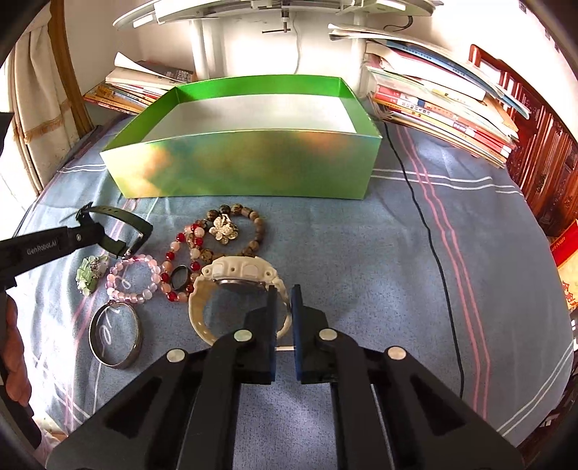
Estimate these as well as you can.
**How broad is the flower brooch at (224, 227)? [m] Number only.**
0.023

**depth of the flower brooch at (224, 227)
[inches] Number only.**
6.9

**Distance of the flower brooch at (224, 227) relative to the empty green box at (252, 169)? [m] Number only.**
0.056

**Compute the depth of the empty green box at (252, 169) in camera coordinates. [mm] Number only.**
186

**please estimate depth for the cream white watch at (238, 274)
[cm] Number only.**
12.3

